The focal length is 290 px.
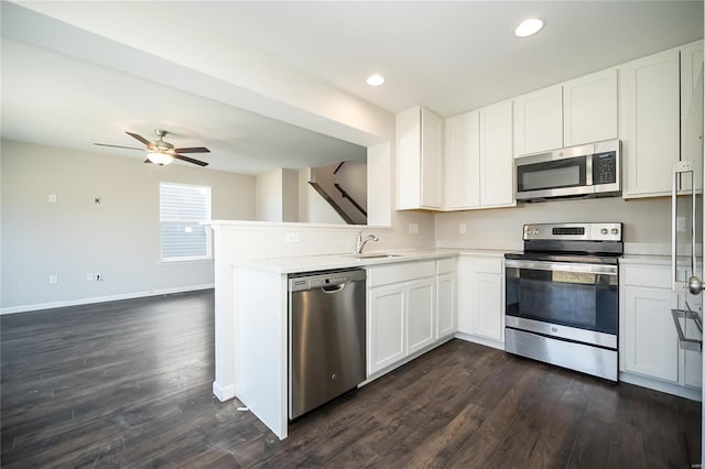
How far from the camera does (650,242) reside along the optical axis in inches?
96.7

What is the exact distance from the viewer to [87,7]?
147cm

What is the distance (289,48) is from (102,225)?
495 cm

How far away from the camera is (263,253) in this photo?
2.23m

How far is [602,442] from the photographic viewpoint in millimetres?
1626

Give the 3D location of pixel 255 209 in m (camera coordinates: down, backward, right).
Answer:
(-0.59, -7.02, -2.34)

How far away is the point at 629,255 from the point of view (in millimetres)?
2398

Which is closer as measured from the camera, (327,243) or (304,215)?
(327,243)

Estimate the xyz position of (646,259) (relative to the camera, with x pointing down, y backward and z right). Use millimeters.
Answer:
(182, -2145, 2153)

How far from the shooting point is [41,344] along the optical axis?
10.2ft

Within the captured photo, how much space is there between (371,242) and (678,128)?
99.1 inches

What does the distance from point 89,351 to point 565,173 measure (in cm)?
481

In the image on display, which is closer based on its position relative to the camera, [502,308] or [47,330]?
[502,308]

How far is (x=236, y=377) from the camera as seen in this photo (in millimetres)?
2100

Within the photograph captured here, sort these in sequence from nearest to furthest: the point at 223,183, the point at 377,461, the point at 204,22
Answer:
the point at 377,461, the point at 204,22, the point at 223,183

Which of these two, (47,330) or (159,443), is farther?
(47,330)

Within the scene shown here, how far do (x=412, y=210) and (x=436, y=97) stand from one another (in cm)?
125

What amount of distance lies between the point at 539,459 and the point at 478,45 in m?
2.58

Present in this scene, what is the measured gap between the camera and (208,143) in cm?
450

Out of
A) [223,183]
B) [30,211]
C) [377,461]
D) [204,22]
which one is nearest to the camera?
[377,461]

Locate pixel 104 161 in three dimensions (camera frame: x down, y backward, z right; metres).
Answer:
(-1.26, -5.01, -4.26)

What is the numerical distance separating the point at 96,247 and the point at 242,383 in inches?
185

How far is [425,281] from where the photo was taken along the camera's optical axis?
8.77 ft
